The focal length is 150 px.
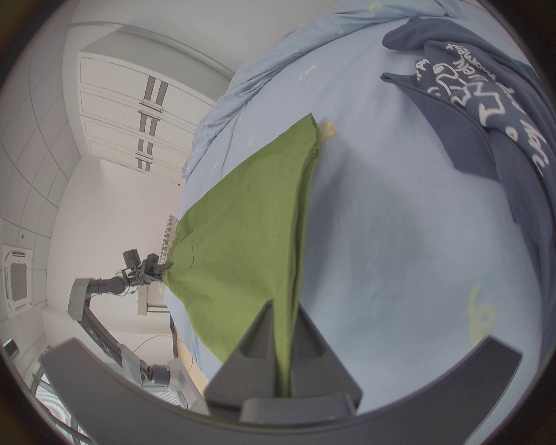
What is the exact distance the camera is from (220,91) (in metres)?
0.973

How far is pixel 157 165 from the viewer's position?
1607 mm

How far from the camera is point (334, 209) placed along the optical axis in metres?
0.137

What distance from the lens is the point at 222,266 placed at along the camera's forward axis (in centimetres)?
21.5

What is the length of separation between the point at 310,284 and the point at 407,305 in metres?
0.085

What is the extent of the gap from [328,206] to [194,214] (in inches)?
14.38

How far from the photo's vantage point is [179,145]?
4.412 feet

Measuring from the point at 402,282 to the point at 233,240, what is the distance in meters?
0.203

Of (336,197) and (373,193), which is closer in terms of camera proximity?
(373,193)

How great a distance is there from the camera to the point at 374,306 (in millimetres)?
92

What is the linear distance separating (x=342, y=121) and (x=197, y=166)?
96.3cm

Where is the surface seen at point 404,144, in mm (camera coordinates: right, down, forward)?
(110, -68, 97)

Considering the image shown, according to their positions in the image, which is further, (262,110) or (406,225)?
(262,110)

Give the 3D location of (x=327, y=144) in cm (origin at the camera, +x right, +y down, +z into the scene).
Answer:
(5.8, -9.1, 15.9)

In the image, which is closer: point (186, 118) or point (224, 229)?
point (224, 229)

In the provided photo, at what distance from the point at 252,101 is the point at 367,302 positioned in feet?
2.018

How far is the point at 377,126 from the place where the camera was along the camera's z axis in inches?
4.62

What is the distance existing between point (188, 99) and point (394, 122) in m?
1.439

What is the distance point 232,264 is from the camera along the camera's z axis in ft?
0.663

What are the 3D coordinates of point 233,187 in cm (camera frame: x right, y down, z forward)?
(-8.1, -6.4, 26.4)

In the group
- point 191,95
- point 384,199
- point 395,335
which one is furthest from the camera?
point 191,95

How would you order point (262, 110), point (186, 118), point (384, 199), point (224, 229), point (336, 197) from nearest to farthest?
1. point (384, 199)
2. point (336, 197)
3. point (224, 229)
4. point (262, 110)
5. point (186, 118)

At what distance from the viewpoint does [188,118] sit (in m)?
1.047
